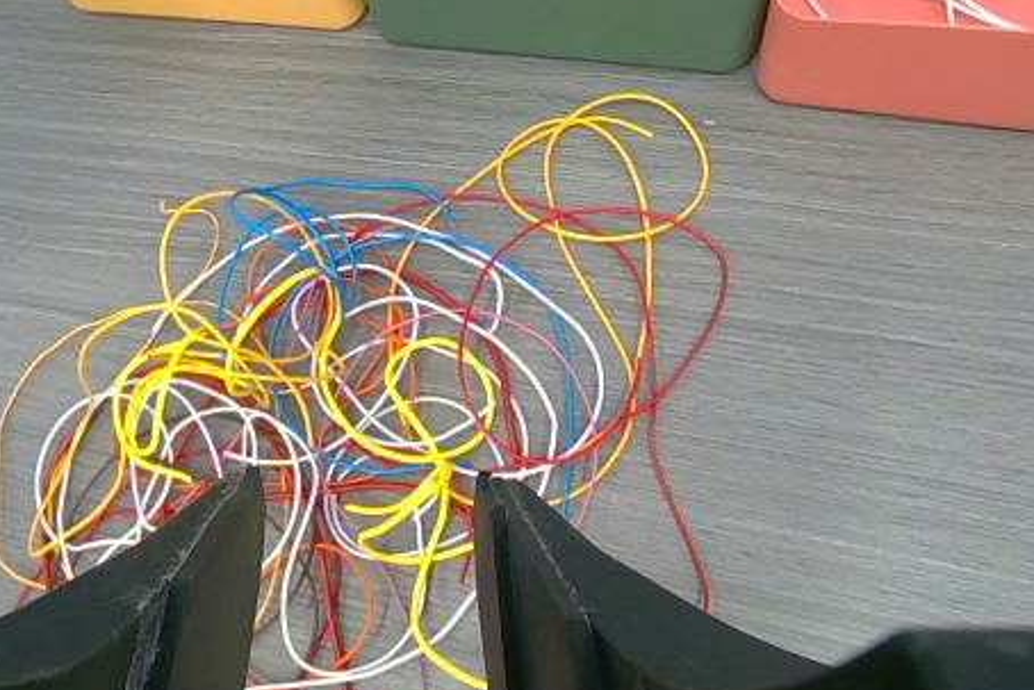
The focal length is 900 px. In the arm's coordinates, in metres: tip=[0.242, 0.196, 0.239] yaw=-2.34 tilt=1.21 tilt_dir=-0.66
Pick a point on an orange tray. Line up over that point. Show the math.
Orange tray: pixel (887, 55)
Spot straight below the gripper: (529, 611)
Gap right in the picture ≈ 0.150 m
Gap up in the picture ≈ 0.199 m
Picture right, in the arm's axes = (cos(yaw), sin(yaw)) = (cos(-2.34), sin(-2.34)) = (-0.696, -0.718)
Picture up, in the arm's axes = (-sin(yaw), cos(yaw)) = (0.718, -0.696)
Move = gap right × picture right + gap up × picture up = 0.150 × (-0.696, -0.718) + 0.199 × (0.718, -0.696) = (0.038, -0.246) m
Goal = tip + move = (0.242, 0.196) + (0.038, -0.246) = (0.280, -0.050) m
Distance to move = √(0.038² + (-0.246)²) = 0.249 m
Lined up before the move (within 0.02 m)? 0.249 ≥ 0.02, so no
